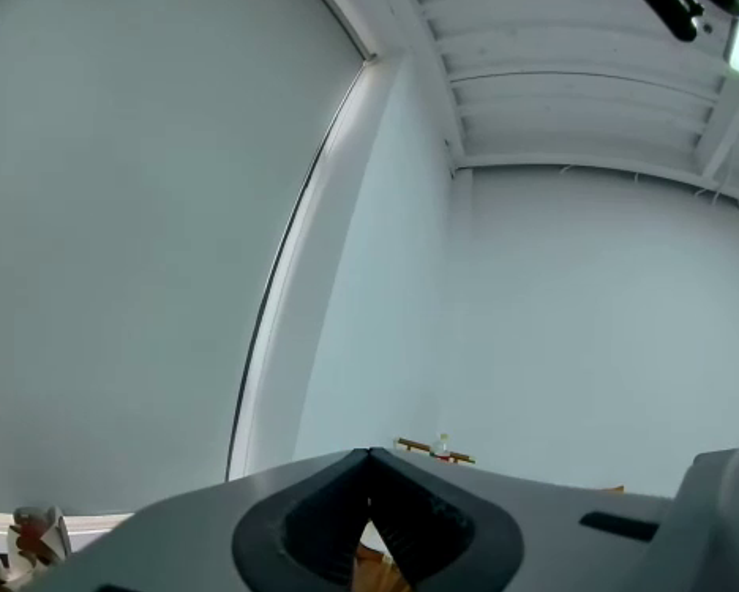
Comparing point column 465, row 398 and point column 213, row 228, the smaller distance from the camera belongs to point column 213, row 228.
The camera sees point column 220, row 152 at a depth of 49.3 centimeters.
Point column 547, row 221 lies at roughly 144.6 centimeters from the camera.
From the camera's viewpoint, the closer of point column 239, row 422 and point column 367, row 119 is point column 239, row 422.
